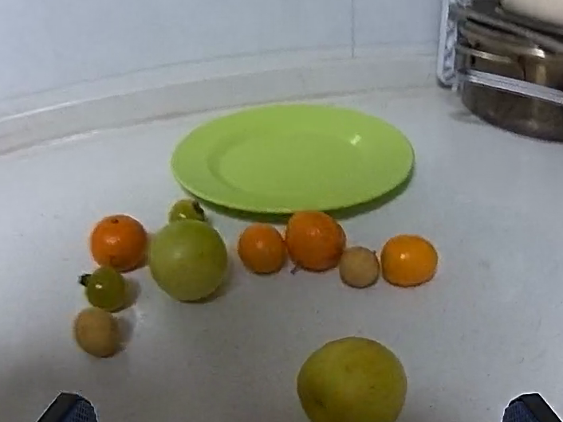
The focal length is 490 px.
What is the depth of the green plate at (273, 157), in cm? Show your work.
Physical size: about 21.7 cm
Opposite edges: (171, 166), (412, 150)
Apparent size = sqrt((412 - 171)^2 + (166 - 150)^2) = 242 px
Depth = focal length * physical size / apparent size = 490 * 21.7 / 242 = 43.9 cm
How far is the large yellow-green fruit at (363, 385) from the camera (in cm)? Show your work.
Physical size: about 4.7 cm
Opposite edges: (303, 407), (404, 371)
Apparent size = sqrt((404 - 303)^2 + (407 - 371)^2) = 107 px
Depth = focal length * physical size / apparent size = 490 * 4.7 / 107 = 21.5 cm
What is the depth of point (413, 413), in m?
0.235
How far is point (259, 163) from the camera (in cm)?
44.9
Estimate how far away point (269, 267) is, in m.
0.319
